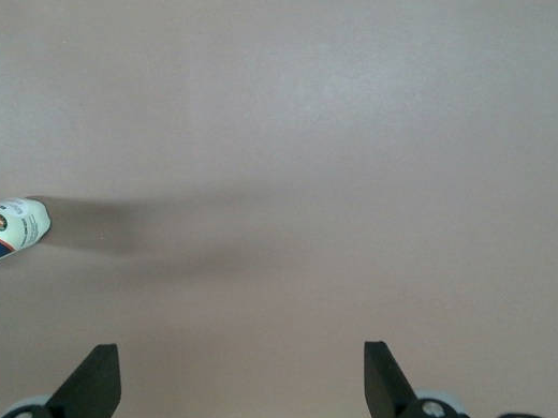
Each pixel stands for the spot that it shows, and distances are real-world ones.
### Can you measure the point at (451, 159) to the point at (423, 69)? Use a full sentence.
A straight line from the point at (451, 159) to the point at (423, 69) would be 0.136 m long.

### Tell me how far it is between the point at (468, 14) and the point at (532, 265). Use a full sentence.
The vector from the point at (468, 14) to the point at (532, 265) has a length of 0.384 m.

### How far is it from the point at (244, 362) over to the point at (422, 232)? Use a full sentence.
The direct distance between the point at (244, 362) and the point at (422, 232) works out to 0.346 m.

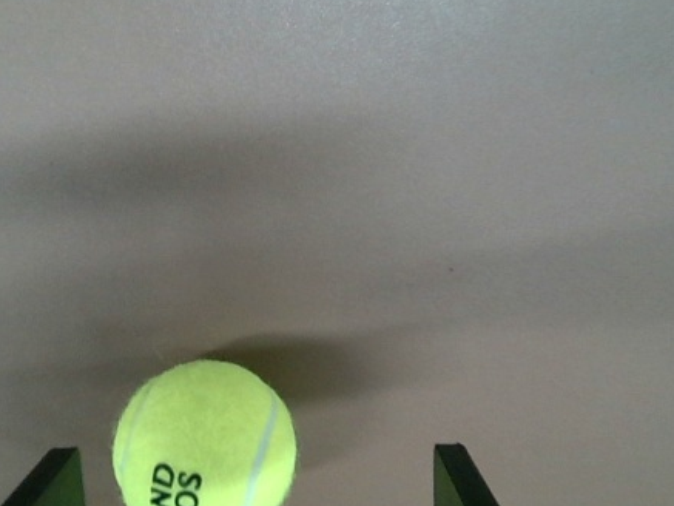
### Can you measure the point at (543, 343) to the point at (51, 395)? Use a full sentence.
A straight line from the point at (543, 343) to the point at (51, 395) would be 0.212 m long.

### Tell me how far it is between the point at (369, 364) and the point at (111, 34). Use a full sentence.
The vector from the point at (369, 364) to the point at (111, 34) has a length of 0.166 m.

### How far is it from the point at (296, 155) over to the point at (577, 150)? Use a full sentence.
The direct distance between the point at (296, 155) and the point at (577, 150) works out to 0.109 m.

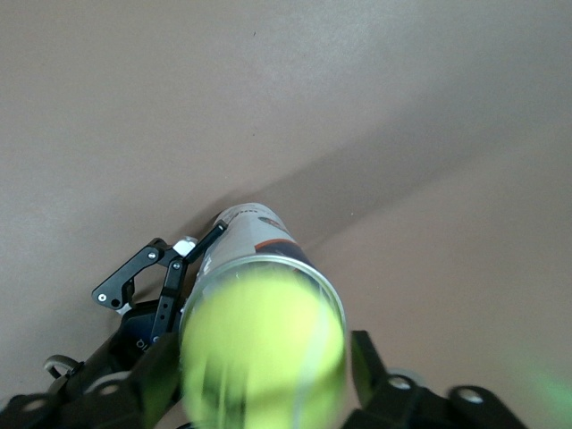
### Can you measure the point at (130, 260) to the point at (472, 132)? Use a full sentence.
A straight line from the point at (130, 260) to the point at (472, 132) would be 0.362 m long.

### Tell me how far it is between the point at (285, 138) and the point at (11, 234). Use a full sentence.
The vector from the point at (285, 138) to the point at (11, 234) has a length of 0.277 m.

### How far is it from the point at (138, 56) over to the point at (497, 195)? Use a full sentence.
The direct distance between the point at (138, 56) and the point at (497, 195) works out to 0.405 m.

